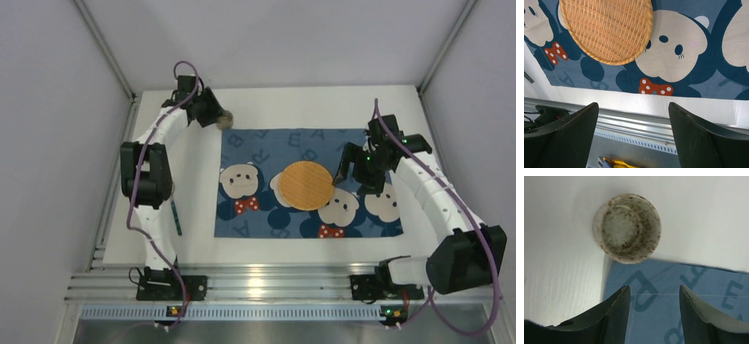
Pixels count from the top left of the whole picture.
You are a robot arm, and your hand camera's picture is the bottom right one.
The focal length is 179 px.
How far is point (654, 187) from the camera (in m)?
0.23
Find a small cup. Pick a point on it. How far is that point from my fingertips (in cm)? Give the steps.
Where the fingertips would meet: pixel (654, 289), depth ≈ 14.9 cm
Small cup: pixel (627, 229), depth ≈ 21.8 cm
Forward = object depth - fingertip depth = 21.8 - 14.9 = 6.9 cm
Right of the fingertips ≈ -3.3 cm
Down from the fingertips ≈ -6.6 cm
Total distance = √(forward² + right² + down²) = √(6.9² + (-3.3)² + (-6.6)²) = 10.1 cm
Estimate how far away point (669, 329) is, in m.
0.29
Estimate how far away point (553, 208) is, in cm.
17.7
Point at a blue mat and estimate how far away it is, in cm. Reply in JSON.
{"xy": [714, 285], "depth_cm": 33.0}
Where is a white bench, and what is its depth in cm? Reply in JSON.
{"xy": [724, 212], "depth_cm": 30.4}
